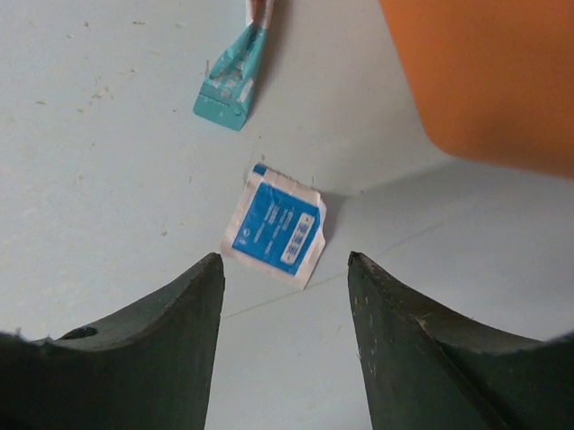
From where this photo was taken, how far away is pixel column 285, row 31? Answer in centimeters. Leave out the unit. 17.8
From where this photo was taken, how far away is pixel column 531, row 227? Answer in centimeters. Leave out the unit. 19.2
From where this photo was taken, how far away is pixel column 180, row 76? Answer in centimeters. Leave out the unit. 18.3
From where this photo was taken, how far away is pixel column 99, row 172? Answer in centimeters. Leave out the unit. 19.3
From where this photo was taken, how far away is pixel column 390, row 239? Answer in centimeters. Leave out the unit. 19.5
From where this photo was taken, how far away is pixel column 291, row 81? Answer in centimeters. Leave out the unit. 18.2
